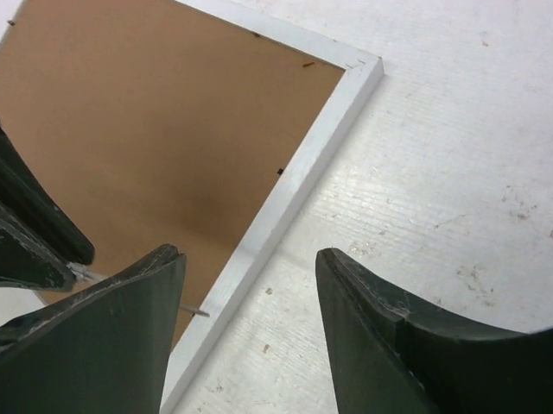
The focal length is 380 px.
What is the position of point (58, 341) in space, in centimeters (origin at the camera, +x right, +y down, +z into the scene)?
(-3.3, 2.1, 5.5)

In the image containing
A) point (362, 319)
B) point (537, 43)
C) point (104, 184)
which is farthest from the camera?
point (104, 184)

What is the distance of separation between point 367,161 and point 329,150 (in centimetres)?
3.0

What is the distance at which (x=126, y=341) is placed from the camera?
8.4 cm

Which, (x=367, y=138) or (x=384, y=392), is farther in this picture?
(x=367, y=138)

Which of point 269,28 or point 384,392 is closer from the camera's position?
point 384,392

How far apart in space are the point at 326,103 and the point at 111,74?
0.740 ft

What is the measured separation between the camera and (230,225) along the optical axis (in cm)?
29.4

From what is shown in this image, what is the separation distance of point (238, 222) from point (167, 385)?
144 millimetres

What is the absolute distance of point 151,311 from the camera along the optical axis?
0.104 meters

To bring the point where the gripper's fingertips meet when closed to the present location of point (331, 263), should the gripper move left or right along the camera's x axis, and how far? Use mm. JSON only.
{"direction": "right", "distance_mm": 29}

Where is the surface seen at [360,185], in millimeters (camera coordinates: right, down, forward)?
(63, -16, 285)

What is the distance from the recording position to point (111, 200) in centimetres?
34.1

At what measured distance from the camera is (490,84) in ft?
0.876

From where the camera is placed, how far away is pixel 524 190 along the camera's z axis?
0.250 meters

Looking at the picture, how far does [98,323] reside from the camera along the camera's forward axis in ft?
0.233

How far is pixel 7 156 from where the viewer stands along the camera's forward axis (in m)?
0.171

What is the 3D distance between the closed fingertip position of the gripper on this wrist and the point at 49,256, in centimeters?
9.5

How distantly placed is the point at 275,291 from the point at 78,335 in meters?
0.237

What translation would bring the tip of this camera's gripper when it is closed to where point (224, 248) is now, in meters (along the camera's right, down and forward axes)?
(-0.030, 0.015, 0.145)

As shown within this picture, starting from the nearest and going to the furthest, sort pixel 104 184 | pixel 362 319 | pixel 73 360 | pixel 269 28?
pixel 73 360 < pixel 362 319 < pixel 269 28 < pixel 104 184

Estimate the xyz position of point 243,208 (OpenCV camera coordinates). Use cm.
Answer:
(-2.6, 0.1, 29.3)

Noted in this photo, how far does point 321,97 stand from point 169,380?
0.831ft

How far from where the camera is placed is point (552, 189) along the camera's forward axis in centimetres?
24.5

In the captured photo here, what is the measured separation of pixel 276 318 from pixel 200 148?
153mm

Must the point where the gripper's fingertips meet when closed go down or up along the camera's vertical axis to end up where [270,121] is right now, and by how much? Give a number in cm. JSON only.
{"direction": "up", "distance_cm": 8.6}

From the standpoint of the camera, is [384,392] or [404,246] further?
[404,246]
